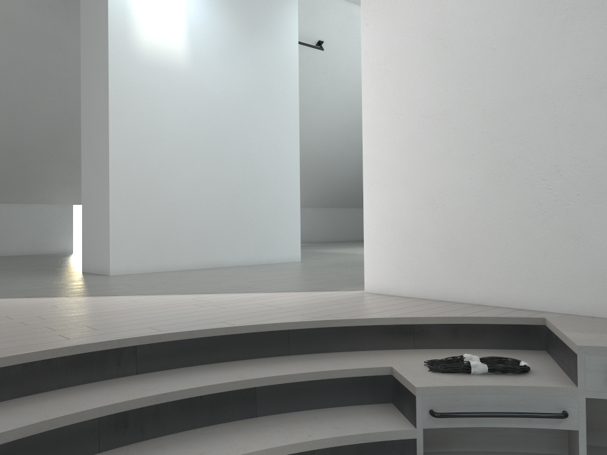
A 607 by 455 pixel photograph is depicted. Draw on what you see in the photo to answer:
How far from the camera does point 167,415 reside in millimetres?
2347

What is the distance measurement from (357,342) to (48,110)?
7.25 m

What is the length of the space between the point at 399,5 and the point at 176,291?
2.64m

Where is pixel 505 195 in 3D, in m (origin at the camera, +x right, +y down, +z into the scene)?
(1.20, -0.19, 3.41)

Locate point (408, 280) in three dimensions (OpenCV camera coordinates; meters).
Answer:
(0.72, 0.36, 3.93)

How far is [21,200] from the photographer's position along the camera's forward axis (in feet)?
32.6

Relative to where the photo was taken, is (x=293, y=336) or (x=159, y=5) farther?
(x=159, y=5)

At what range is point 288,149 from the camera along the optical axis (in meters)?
7.48

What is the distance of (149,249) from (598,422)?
15.1 feet

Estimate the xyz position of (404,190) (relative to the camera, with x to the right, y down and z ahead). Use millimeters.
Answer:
(696, -256, 3939)

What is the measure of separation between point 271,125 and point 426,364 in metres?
5.04

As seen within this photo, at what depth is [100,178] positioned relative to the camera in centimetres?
594

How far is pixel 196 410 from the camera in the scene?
2421mm

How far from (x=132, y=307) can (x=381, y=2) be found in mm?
2703

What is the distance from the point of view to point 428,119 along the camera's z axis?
12.4 feet

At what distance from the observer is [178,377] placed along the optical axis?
2.57 metres

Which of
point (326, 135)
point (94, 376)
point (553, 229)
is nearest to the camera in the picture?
point (94, 376)

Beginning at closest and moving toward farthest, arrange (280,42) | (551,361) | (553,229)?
(551,361) < (553,229) < (280,42)

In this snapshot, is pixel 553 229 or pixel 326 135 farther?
pixel 326 135

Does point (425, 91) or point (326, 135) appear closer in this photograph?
point (425, 91)

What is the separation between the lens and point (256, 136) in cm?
712

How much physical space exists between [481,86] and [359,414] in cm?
211

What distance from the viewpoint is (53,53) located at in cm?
777
